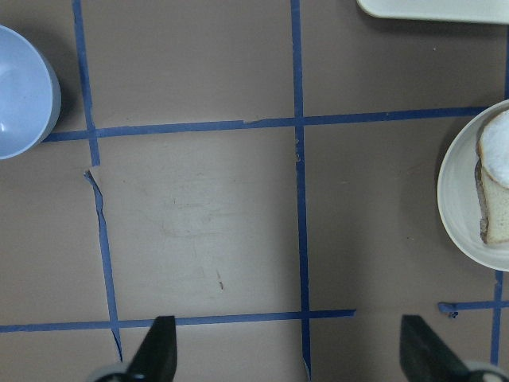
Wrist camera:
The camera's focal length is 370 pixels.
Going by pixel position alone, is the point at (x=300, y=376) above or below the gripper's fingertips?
Below

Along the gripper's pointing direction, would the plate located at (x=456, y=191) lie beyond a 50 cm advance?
No

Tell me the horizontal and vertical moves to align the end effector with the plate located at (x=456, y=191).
21.9 cm right and 2.8 cm up

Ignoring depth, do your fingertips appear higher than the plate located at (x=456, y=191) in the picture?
No

